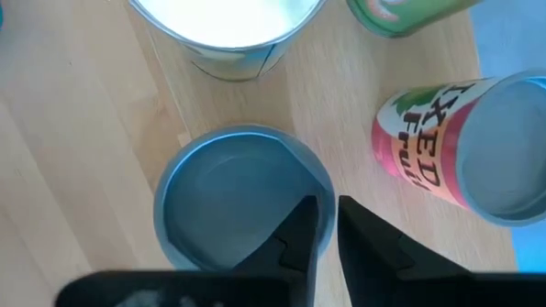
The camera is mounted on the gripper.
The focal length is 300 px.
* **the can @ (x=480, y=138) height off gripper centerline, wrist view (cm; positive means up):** 2.2
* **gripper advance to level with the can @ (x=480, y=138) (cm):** 2.4
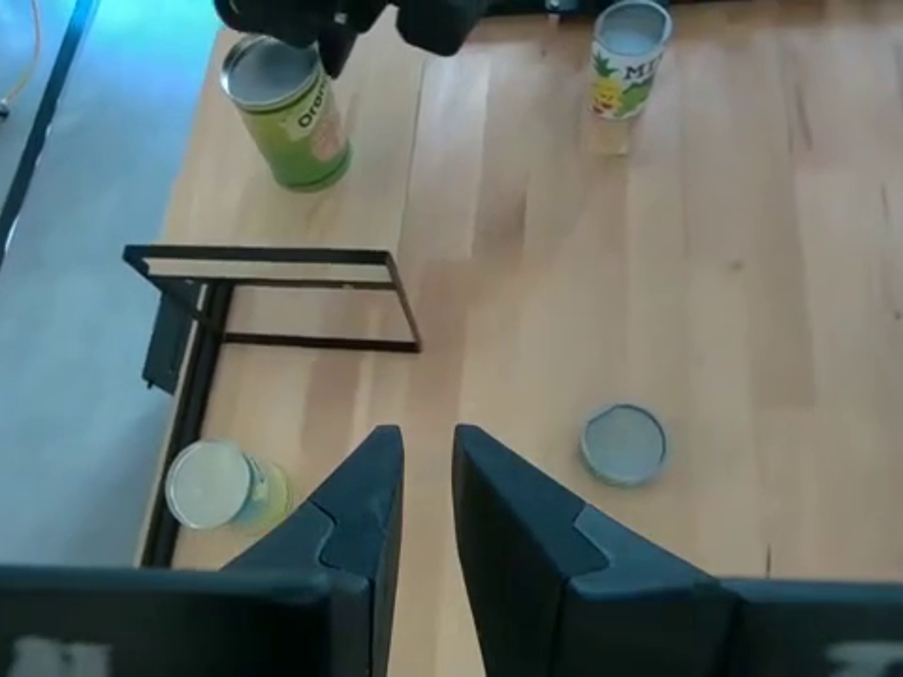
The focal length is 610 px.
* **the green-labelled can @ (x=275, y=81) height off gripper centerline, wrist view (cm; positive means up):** 8.2
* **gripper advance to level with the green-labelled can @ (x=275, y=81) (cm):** 33.4
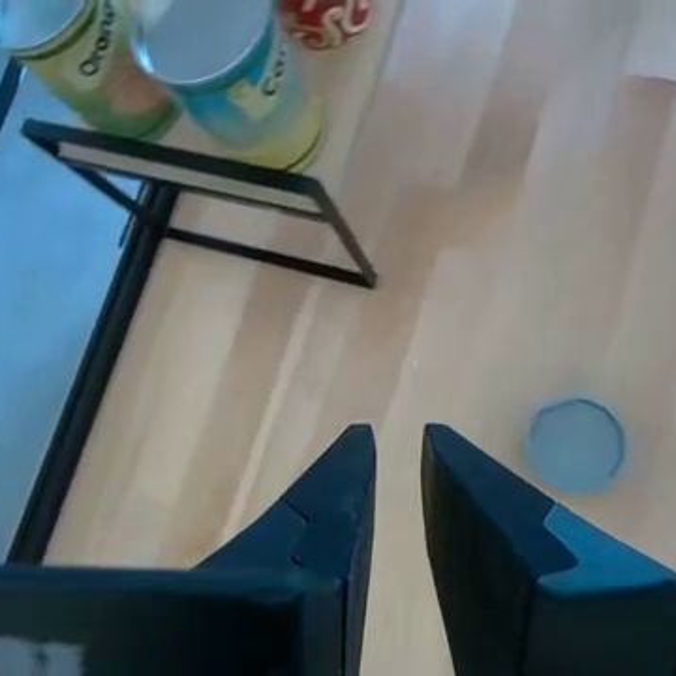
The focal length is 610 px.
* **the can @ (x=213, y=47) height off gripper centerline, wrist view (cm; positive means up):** 8.9
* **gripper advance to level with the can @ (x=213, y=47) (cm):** 21.1
